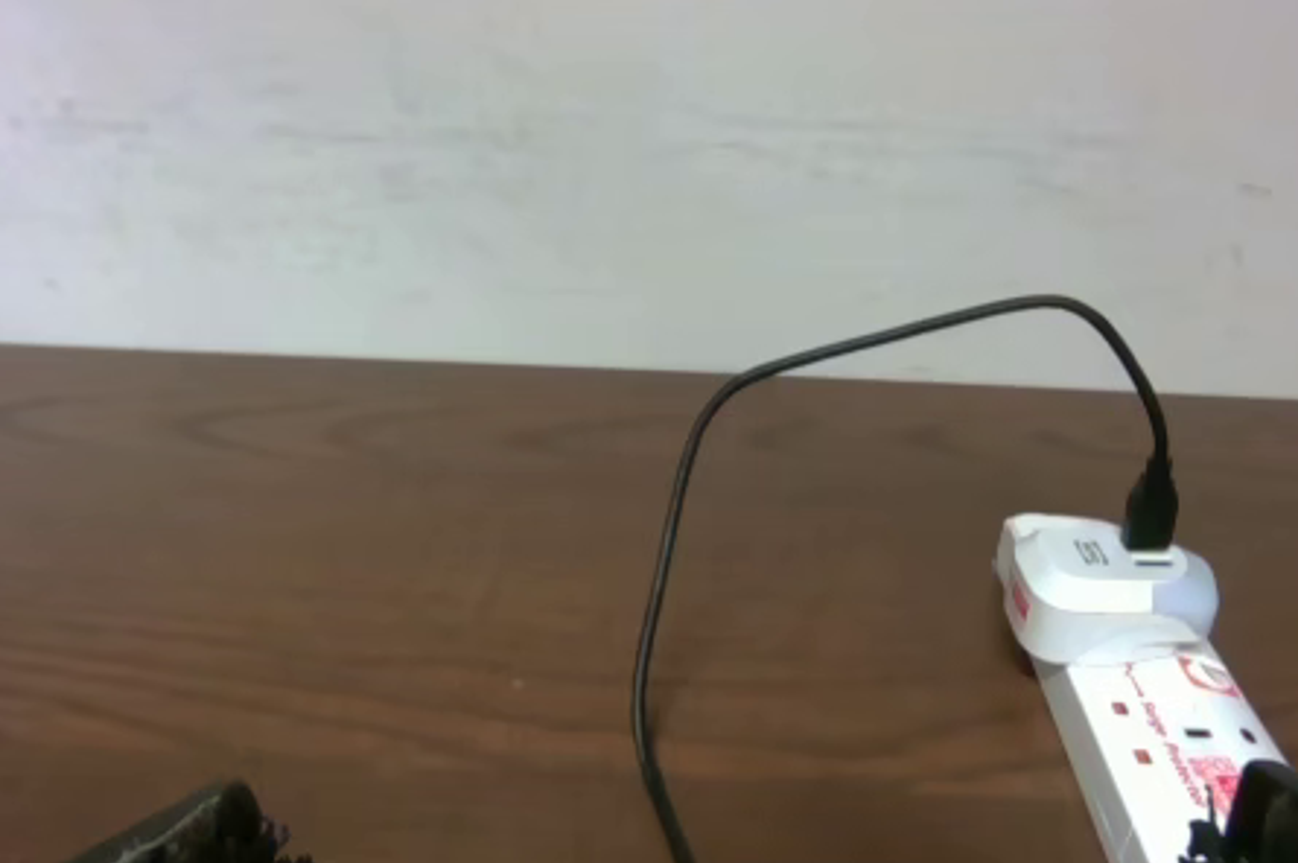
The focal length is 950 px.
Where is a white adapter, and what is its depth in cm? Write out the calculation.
Position in the image: (1106, 604)
Opposite edges: (1070, 764), (1243, 694)
Apparent size = √((1243 − 1070)² + (764 − 694)²) = 187 px
Real size ≈ 6.7 cm
Distance = focal length × real size ÷ apparent size = 950 × 6.7 ÷ 187 = 34.0 cm
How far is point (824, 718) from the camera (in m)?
0.345
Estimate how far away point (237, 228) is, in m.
0.584
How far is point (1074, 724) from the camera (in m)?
0.328
